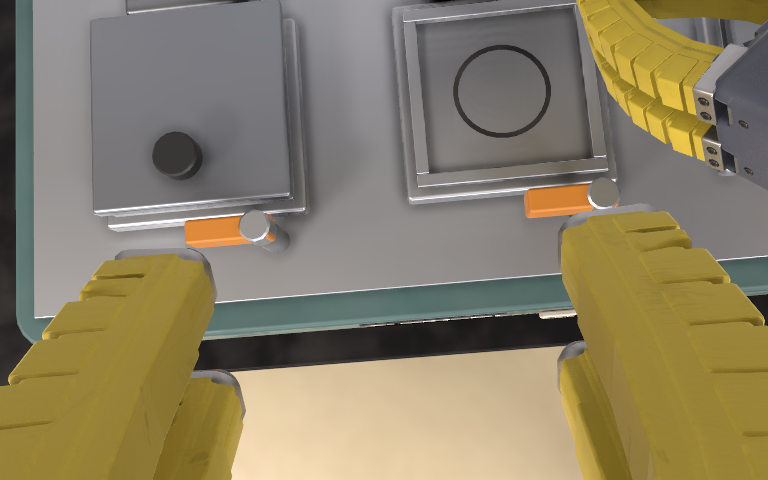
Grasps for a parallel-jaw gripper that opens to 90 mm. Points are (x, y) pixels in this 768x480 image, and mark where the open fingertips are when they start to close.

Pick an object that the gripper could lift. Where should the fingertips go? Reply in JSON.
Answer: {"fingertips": [[161, 194], [210, 129]]}

